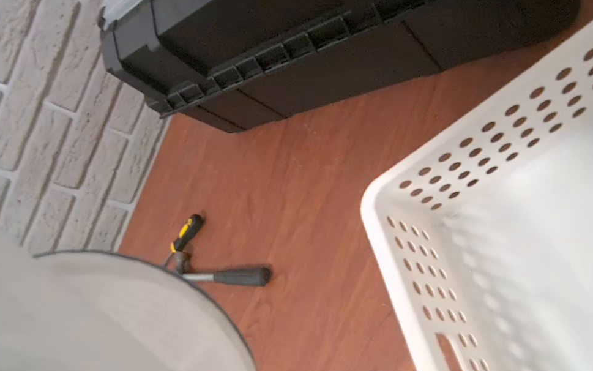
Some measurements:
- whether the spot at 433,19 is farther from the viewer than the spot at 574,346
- Yes
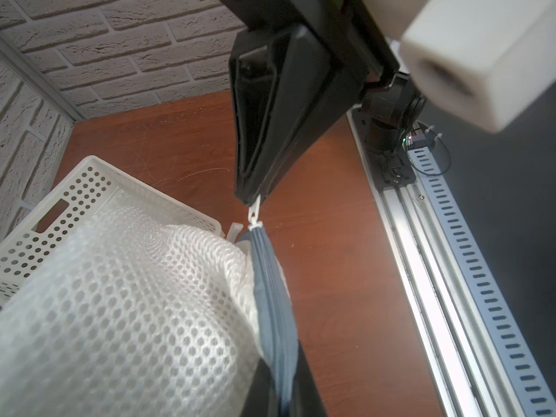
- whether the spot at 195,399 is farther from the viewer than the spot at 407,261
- No
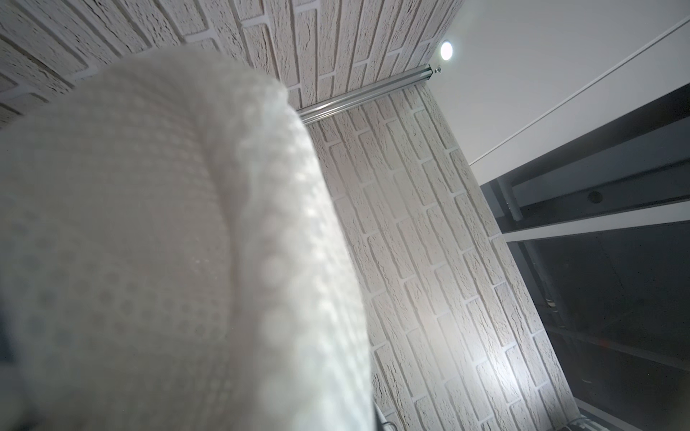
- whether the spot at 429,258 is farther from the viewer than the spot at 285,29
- Yes
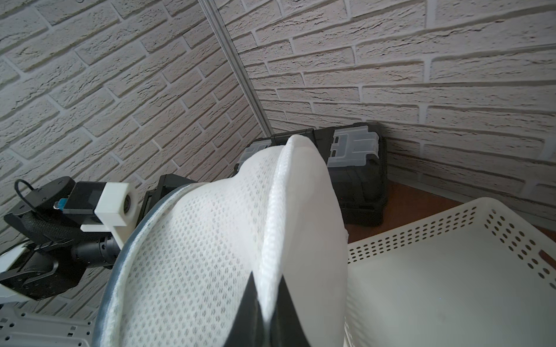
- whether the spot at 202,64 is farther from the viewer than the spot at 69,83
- Yes
